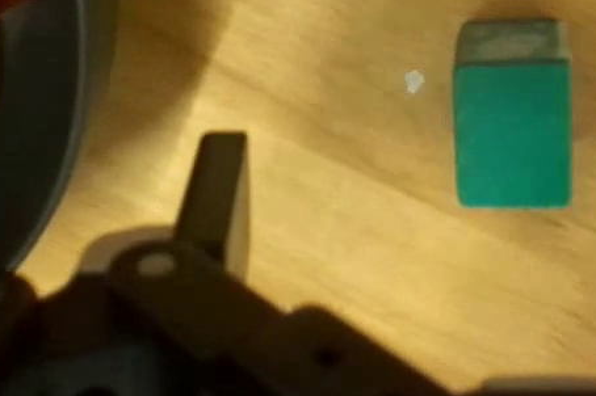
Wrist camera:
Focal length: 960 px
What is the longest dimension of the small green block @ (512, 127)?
About 4.4 cm.
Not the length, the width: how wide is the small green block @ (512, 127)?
About 2.4 cm.
